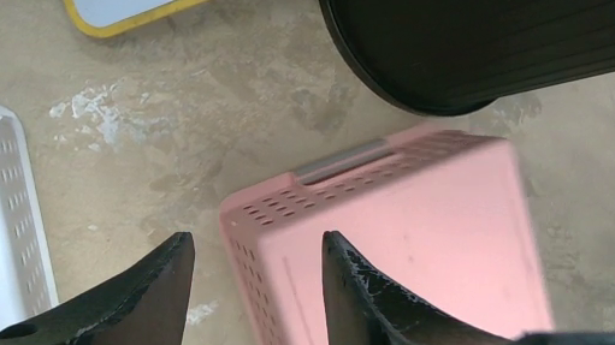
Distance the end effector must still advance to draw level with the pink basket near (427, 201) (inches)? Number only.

4.0

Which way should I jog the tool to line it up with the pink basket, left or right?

right

